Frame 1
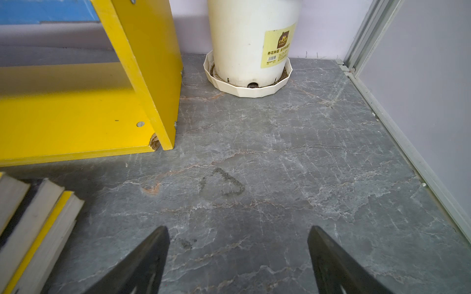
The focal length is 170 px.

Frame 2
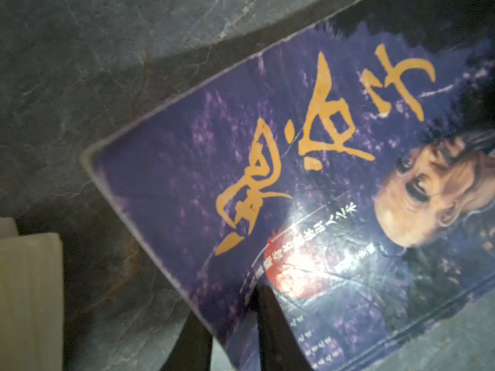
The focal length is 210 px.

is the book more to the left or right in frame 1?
left
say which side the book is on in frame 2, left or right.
right
